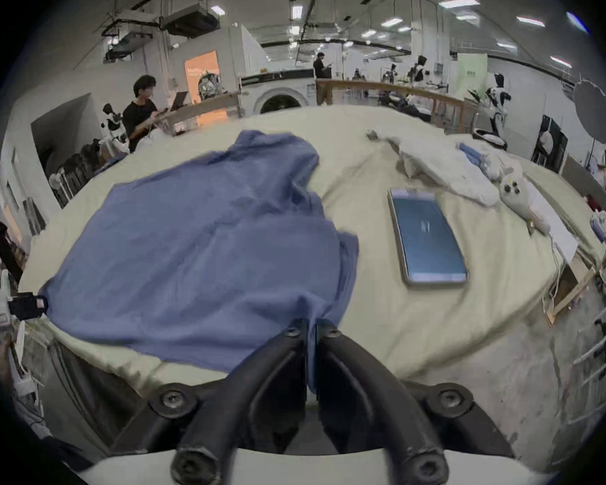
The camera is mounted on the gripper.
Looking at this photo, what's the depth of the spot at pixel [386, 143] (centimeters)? 38.7 centimeters.
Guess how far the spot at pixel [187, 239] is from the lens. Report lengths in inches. 9.5 inches.
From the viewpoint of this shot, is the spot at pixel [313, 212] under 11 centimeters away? No.
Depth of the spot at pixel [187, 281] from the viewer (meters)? 0.218 meters.
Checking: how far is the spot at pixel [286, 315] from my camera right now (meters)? 0.179 meters.
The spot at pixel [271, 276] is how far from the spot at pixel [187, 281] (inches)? 4.5 inches.
